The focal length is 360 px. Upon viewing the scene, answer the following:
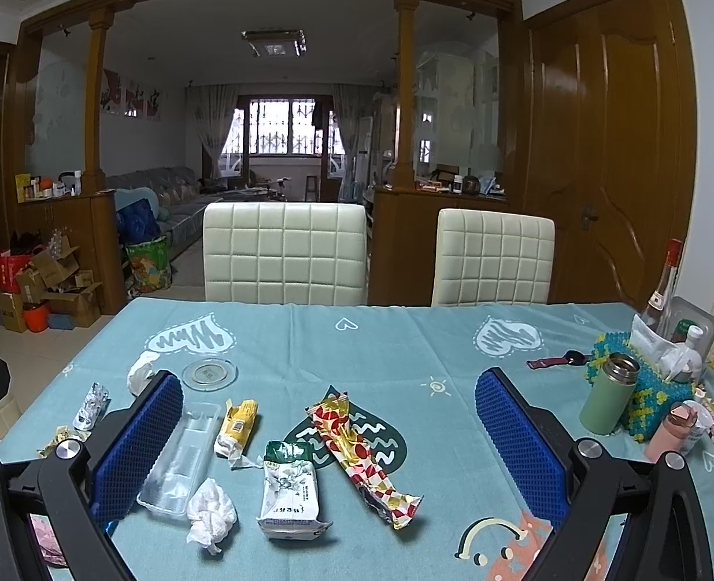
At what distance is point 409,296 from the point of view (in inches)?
87.32

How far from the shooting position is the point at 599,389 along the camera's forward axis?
0.40 metres

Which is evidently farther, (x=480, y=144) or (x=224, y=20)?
(x=224, y=20)

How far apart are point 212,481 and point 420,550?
21.7 cm

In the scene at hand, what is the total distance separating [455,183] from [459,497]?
216.4 cm

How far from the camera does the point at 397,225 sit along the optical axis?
2.06 meters

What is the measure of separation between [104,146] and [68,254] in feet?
6.17

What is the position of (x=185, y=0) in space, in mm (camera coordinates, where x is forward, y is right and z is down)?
(1993, -1385, -2435)

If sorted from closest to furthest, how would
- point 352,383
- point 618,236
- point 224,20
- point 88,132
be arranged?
point 352,383
point 618,236
point 88,132
point 224,20

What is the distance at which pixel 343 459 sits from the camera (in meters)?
0.35

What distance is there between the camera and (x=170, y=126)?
4.39m

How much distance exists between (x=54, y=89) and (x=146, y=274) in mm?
1731

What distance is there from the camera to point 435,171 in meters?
2.43

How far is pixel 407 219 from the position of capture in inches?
80.96

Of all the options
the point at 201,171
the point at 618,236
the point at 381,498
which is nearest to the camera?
the point at 381,498

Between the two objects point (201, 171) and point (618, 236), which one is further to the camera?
point (201, 171)

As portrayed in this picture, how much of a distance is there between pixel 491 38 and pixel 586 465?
2.94 metres

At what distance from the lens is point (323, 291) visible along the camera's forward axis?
0.86 m

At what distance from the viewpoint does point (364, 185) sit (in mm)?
5221

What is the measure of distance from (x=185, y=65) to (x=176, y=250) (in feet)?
9.17

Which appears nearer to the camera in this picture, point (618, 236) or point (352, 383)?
point (352, 383)

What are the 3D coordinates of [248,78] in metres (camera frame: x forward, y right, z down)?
(4.555, -1.601, -3.209)

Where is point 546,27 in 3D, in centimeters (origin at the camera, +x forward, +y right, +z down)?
(147.8, 118.1, -154.3)
